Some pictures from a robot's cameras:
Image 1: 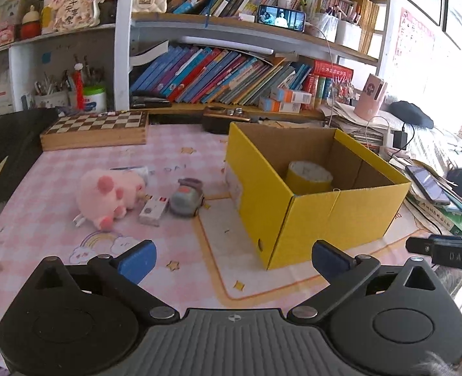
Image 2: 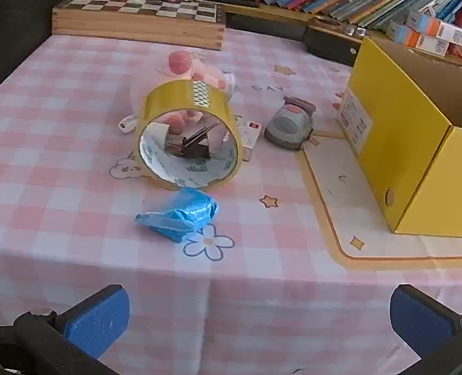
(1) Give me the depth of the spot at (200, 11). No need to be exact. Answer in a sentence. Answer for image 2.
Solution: The depth at the spot at (200, 11) is 649 millimeters.
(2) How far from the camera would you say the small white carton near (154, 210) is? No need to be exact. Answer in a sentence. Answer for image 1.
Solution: The image puts the small white carton near (154, 210) at a depth of 347 millimeters.
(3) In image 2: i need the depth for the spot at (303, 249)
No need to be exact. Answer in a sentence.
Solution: Measured from the camera, the spot at (303, 249) is 319 millimeters away.
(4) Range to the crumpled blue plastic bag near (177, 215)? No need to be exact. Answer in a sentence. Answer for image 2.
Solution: The distance between the camera and the crumpled blue plastic bag near (177, 215) comes out to 292 millimeters.
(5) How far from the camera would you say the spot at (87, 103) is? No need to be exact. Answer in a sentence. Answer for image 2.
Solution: The spot at (87, 103) sits 441 millimeters from the camera.
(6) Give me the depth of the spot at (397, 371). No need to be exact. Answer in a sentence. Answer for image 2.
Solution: The distance between the camera and the spot at (397, 371) comes out to 411 millimeters.
